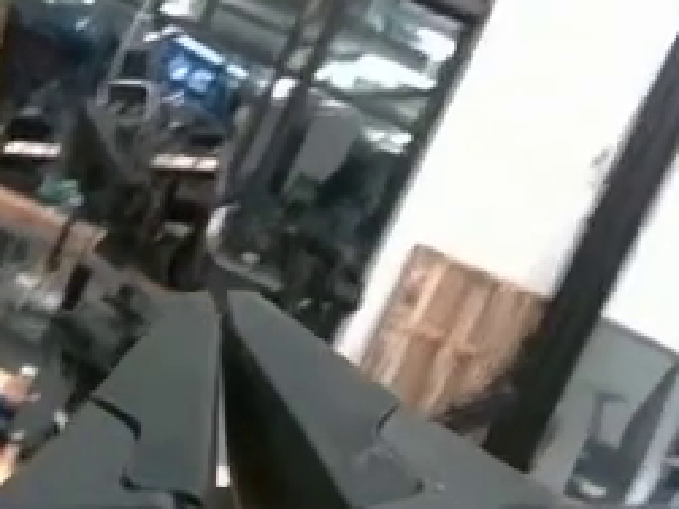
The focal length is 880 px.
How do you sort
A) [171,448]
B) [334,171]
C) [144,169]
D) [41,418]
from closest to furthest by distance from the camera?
[171,448], [144,169], [41,418], [334,171]

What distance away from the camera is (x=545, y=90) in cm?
536.4

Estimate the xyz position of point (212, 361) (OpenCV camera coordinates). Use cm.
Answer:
(-1.2, 1.0, 8.5)

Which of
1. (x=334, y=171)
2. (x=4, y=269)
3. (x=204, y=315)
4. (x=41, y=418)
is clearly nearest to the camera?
(x=204, y=315)

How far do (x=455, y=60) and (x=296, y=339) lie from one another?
541.0cm

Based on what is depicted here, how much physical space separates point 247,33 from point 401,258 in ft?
5.20

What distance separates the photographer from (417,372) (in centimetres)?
543.5

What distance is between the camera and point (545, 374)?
0.85 metres

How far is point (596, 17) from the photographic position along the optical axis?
17.611 ft

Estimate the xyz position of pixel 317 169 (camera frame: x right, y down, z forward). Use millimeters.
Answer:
(-142, -506, 5270)

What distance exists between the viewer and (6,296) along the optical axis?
317.0 centimetres

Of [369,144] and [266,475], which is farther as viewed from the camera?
[369,144]

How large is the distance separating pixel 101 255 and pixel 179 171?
139 mm

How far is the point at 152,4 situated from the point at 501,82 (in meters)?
2.07

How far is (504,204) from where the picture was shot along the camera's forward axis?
212.53 inches

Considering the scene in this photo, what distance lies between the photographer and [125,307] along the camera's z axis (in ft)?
2.56

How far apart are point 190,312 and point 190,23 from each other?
16.304 feet

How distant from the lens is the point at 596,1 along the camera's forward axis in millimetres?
5362

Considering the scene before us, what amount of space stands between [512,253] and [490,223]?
0.705 ft

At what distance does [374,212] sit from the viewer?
537.1cm

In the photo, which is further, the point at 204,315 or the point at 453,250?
the point at 453,250

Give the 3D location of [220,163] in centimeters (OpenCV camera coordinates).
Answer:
(-9.3, -7.0, 67.7)

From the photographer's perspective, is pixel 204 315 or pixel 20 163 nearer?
pixel 204 315
